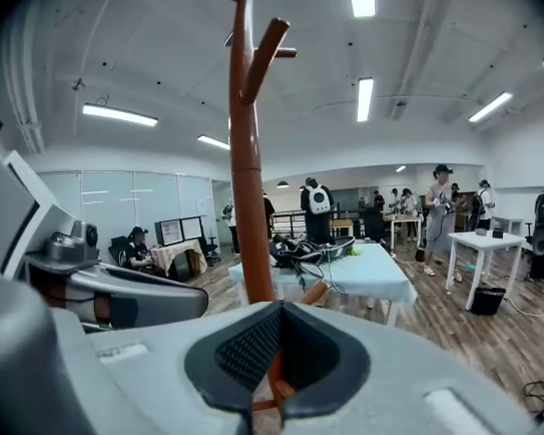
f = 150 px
lens-to-point (178, 159) distance (m) = 3.54
point (195, 273) distance from point (238, 315) (m) = 3.71
point (165, 203) distance from lens (m) = 3.24
depth at point (199, 177) (m) = 4.14
